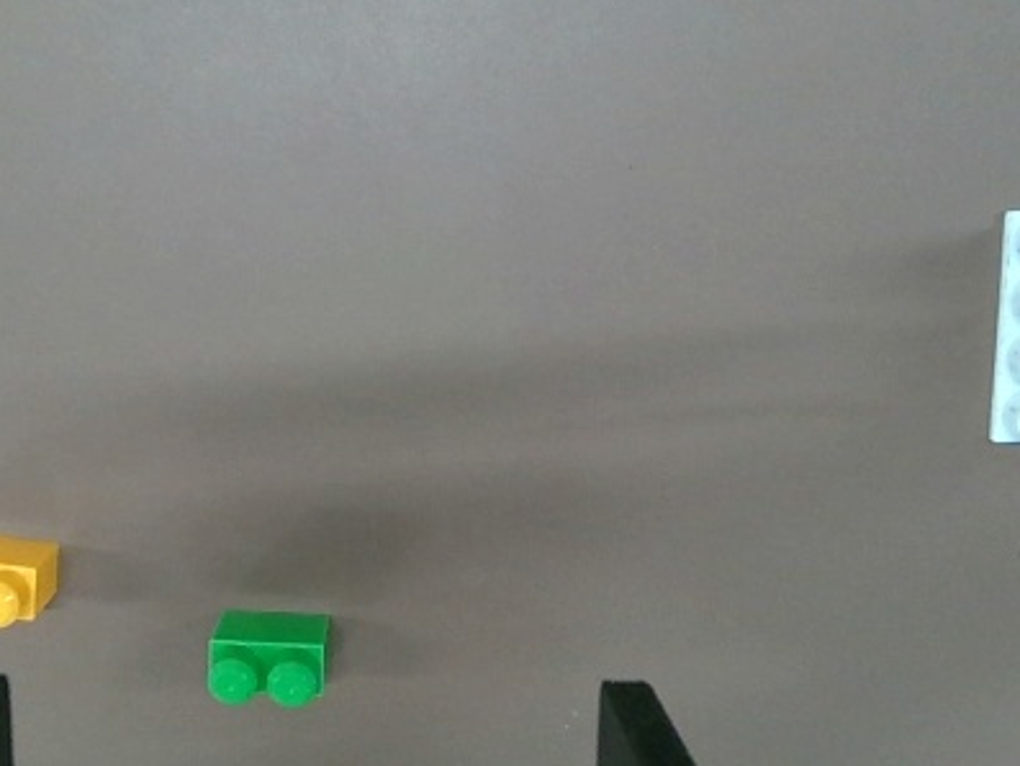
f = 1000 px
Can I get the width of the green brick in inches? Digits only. 2.5
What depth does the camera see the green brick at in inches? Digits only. 21.2
